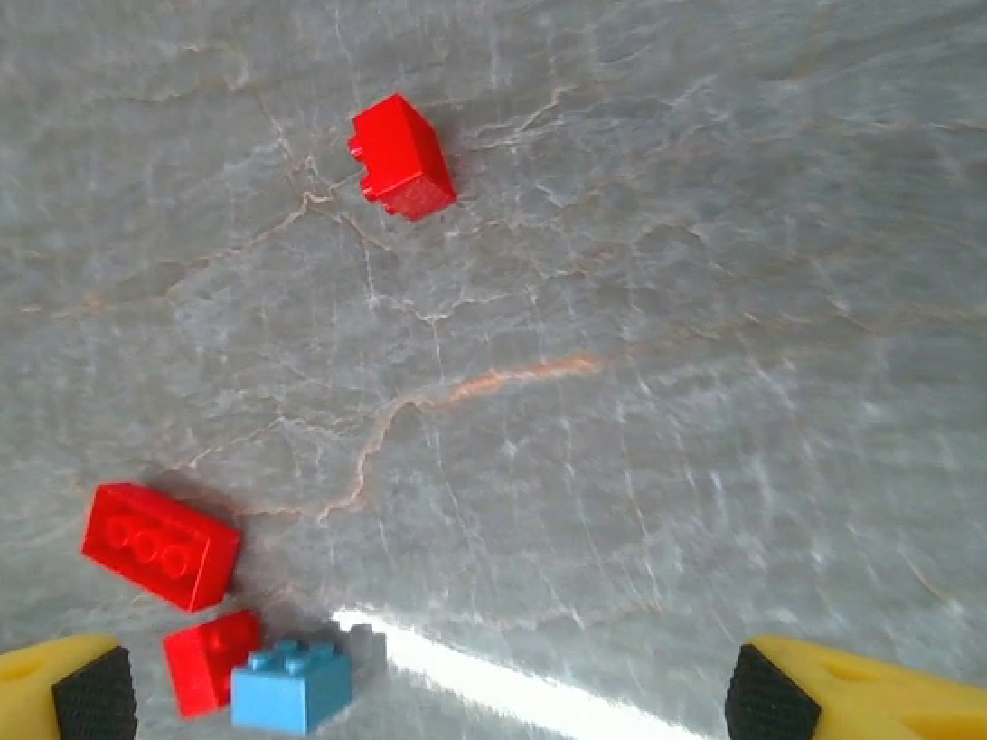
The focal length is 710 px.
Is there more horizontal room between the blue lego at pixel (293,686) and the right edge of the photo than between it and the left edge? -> yes
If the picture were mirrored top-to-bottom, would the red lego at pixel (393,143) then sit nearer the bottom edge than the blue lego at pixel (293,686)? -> yes
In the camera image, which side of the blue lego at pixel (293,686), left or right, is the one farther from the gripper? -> left
